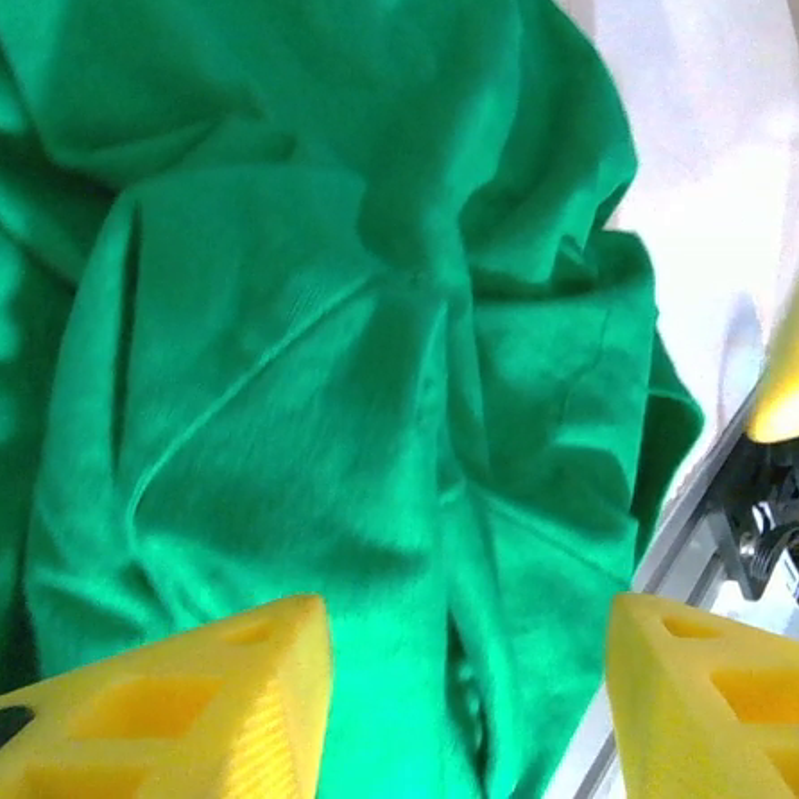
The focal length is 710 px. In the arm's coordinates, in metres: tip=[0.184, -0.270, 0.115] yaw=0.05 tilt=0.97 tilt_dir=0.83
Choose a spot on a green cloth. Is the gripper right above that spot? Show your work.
Green cloth: at (294, 352)
Where the gripper would land: (327, 604)
Offset right in the picture ≈ -0.003 m
Offset up in the picture ≈ 0.043 m
Picture right, in the arm's axes = (cos(yaw), sin(yaw)) = (cos(0.05), sin(0.05)) = (0.999, 0.050)
Picture up, in the arm's axes = (-sin(yaw), cos(yaw)) = (-0.050, 0.999)
Move = offset right × picture right + offset up × picture up = -0.003 × (0.999, 0.050) + 0.043 × (-0.050, 0.999) = (-0.005, 0.043) m
Target = tip + move = (0.184, -0.270) + (-0.005, 0.043) = (0.179, -0.227) m
Length of the move = √((-0.005)² + 0.043²) = 0.043 m
Lined up (within 0.02 m)? 0.043 ≥ 0.02, so no
